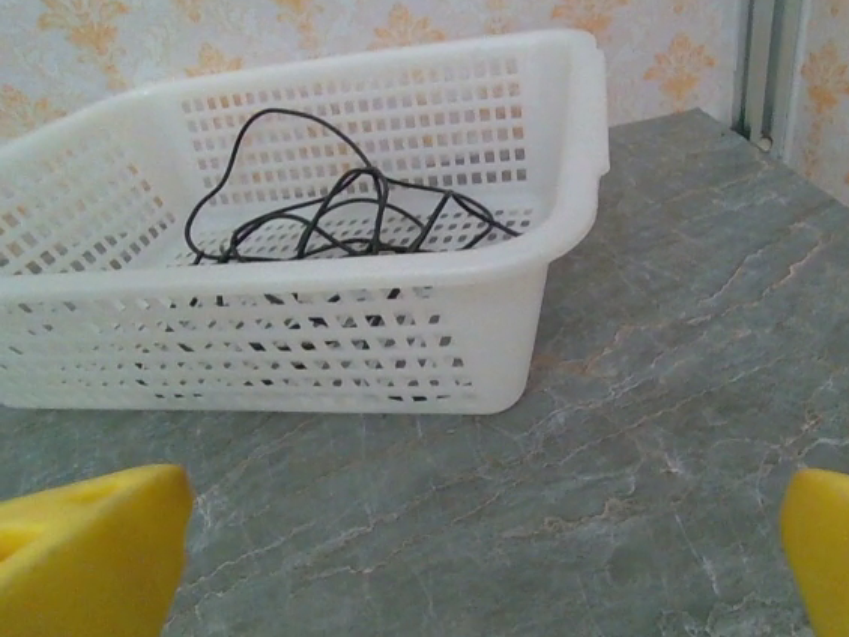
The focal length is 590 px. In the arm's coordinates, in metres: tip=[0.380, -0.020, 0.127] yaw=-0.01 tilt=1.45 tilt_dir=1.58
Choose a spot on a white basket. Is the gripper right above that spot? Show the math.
White basket: at (111, 325)
Going straight down, the gripper lands: below the picture
Error right in the picture ≈ -0.144 m
Error up in the picture ≈ 0.110 m
Picture right, in the arm's axes = (cos(yaw), sin(yaw)) = (cos(-0.01), sin(-0.01)) = (1.000, -0.010)
Picture up, in the arm's axes = (-sin(yaw), cos(yaw)) = (0.010, 1.000)
Move = error right × picture right + error up × picture up = -0.144 × (1.000, -0.010) + 0.110 × (0.010, 1.000) = (-0.143, 0.111) m
New position = tip + move = (0.380, -0.020) + (-0.143, 0.111) = (0.237, 0.091) m
Length of the move = √((-0.143)² + 0.111²) = 0.181 m
Lined up (within 0.02 m)? 0.181 ≥ 0.02, so no
